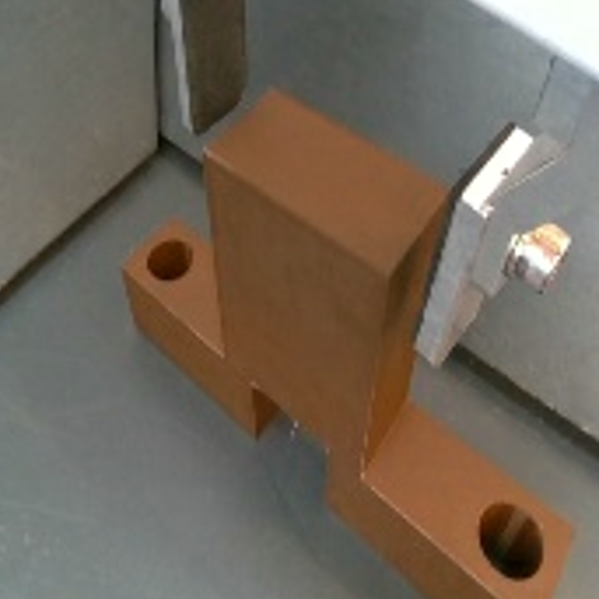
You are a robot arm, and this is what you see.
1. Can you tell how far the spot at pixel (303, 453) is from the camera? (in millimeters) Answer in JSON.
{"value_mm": 216}
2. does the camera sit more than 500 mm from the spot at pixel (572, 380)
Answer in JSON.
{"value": false}
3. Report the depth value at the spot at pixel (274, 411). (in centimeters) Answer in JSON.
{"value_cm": 22.4}
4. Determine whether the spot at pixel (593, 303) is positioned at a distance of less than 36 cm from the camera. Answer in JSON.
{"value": true}
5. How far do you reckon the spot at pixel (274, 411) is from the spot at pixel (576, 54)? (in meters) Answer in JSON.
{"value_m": 0.172}
